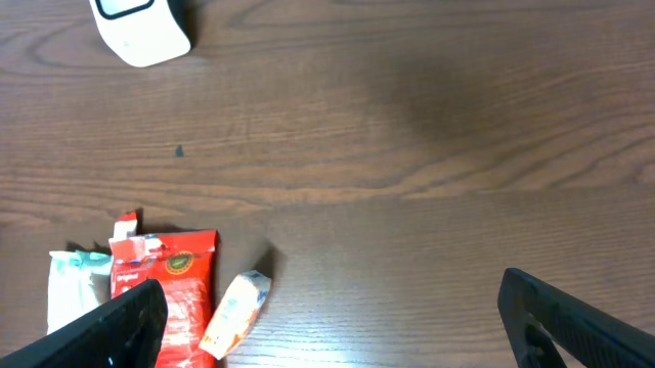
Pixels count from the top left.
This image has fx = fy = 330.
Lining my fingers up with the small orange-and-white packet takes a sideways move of 7.5 centimeters left.
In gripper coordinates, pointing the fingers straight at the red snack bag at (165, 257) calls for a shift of 17.1 centimeters left and 14.8 centimeters down.
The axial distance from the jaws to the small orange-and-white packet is 16.0 centimeters.
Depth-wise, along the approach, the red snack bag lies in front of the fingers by 21.5 centimeters.
